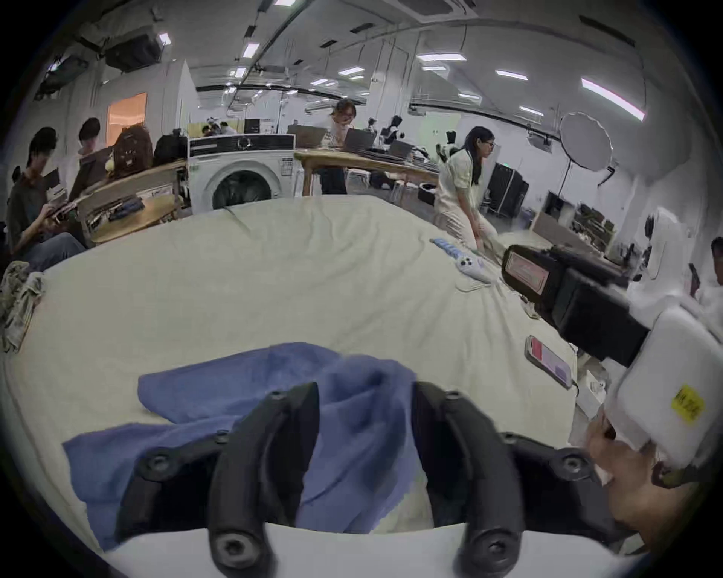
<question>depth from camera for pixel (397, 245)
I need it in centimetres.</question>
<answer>around 48.9 centimetres</answer>
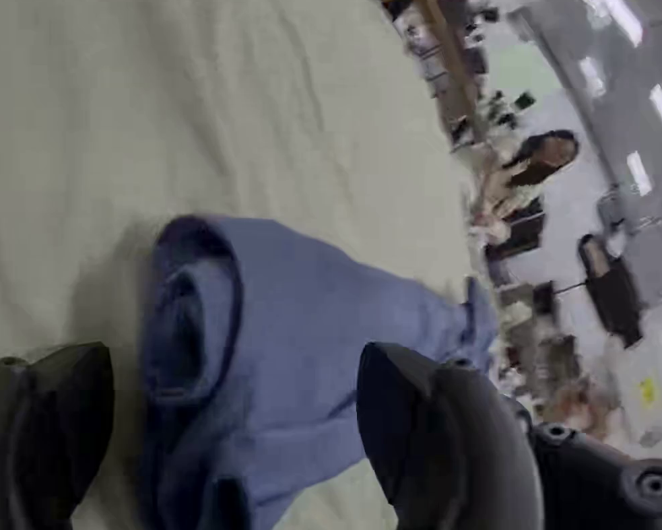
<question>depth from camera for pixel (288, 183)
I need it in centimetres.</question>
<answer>around 31.2 centimetres</answer>
